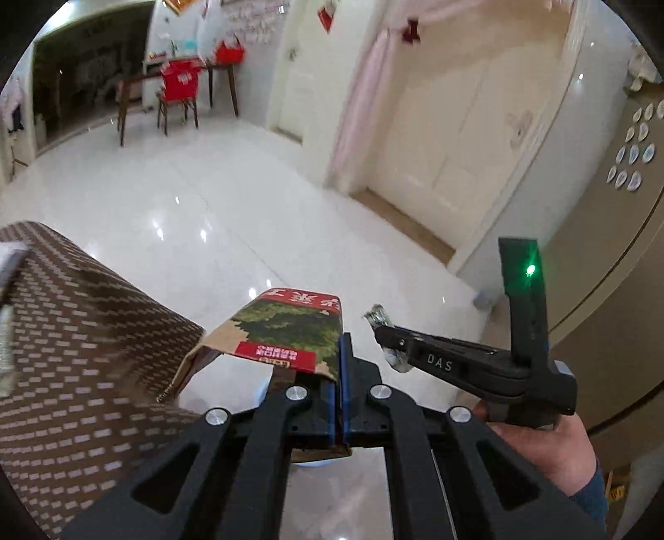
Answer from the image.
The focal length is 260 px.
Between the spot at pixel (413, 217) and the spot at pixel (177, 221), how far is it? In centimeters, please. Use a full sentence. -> The distance of the spot at pixel (177, 221) from the spot at pixel (413, 217) is about 147.5 cm.
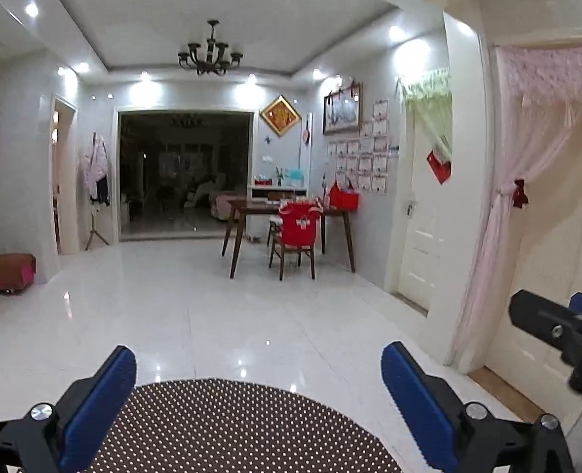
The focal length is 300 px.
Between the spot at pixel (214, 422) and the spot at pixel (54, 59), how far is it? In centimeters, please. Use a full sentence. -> The distance of the spot at pixel (54, 59) from the spot at pixel (214, 422) is about 386.2 cm.
